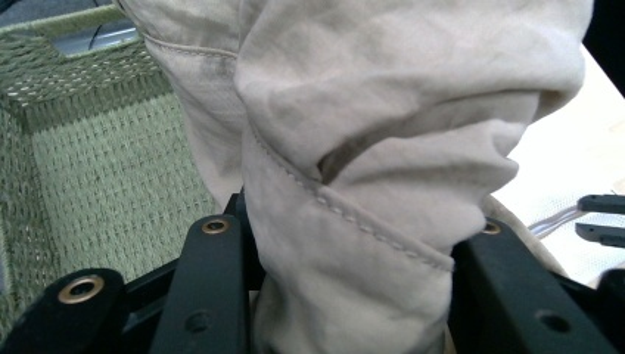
Estimate the real-world distance between the spot at (64, 67) and the cloth at (383, 133). 16.9 inches
Estimate the distance from the camera to the cloth at (383, 133). 2.3 inches
4.7 inches — is the spot at (289, 292) closer than that to the camera? Yes
Camera distance of the spot at (145, 105)? 15.8 inches
So how far away from us is the spot at (525, 22) in this picture? 2.3 inches
